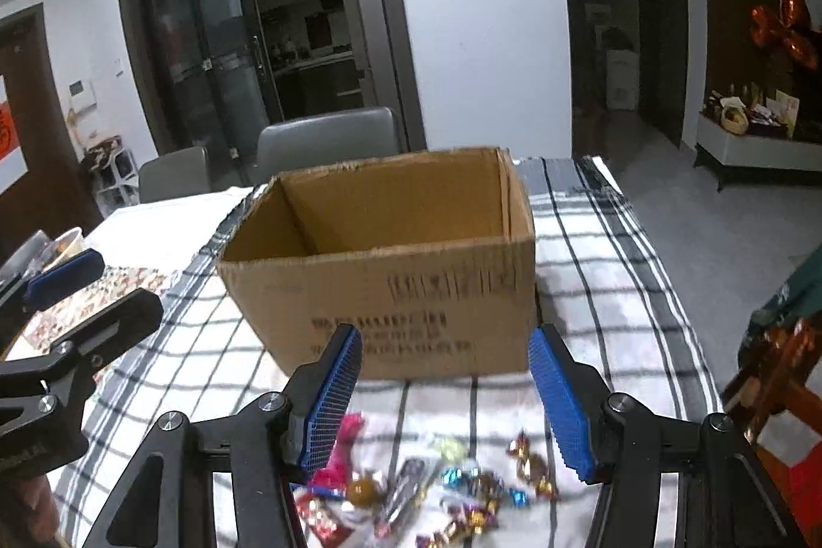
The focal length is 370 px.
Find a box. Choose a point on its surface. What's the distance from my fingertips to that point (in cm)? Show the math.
Where the fingertips would meet: at (448, 333), depth ~ 12.9 cm
Box: at (415, 248), depth ~ 22.0 cm
Ahead = object depth - fingertip depth = 22.0 - 12.9 = 9.1 cm
Right of the fingertips ~ -1.9 cm
Down from the fingertips ~ -2.7 cm
Distance = sqrt(ahead**2 + right**2 + down**2) = sqrt(9.1**2 + (-1.9)**2 + (-2.7)**2) = 9.7 cm
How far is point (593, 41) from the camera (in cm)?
300.1
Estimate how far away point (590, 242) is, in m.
0.44
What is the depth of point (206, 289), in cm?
46.2
